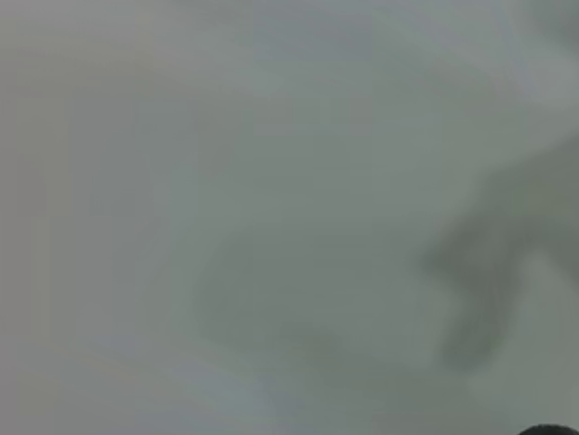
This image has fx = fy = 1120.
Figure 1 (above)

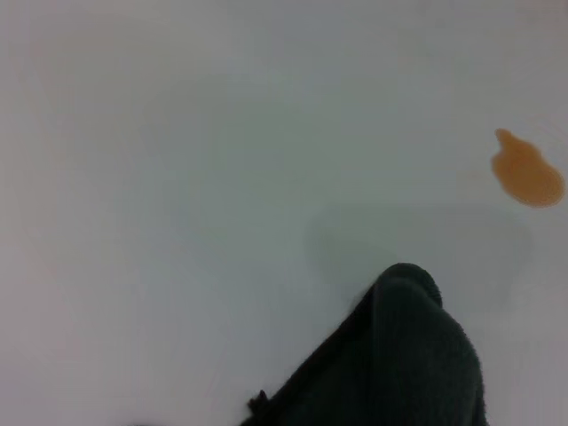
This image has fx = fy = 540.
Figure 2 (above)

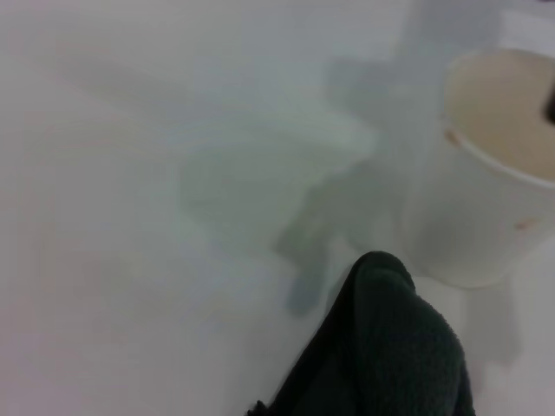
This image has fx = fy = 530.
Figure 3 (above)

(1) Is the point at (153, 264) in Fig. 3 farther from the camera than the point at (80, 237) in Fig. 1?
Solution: No
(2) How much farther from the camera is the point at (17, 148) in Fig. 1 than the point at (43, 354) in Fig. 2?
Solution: 0.079 m
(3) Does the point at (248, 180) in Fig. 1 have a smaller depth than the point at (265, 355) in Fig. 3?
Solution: No
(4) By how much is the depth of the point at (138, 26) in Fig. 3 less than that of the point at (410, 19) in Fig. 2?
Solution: 0.054 m
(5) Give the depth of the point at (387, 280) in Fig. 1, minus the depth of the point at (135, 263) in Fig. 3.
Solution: 0.055 m
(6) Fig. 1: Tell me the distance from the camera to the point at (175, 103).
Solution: Roughly 0.303 m
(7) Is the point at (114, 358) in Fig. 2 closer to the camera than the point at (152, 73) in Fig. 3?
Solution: Yes
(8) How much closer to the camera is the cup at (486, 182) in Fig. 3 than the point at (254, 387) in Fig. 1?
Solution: 0.075 m
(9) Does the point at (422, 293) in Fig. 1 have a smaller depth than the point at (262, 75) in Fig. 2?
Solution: Yes
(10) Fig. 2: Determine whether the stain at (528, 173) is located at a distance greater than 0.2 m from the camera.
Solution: Yes
